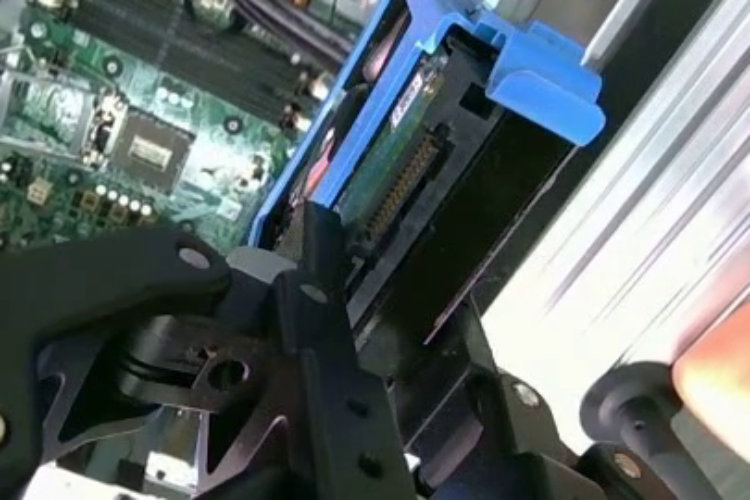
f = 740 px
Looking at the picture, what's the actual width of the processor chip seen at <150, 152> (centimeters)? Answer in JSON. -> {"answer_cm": 4.0}
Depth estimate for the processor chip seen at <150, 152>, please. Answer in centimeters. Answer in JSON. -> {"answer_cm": 44.2}
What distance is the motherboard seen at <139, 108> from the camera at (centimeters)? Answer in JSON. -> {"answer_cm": 42.7}
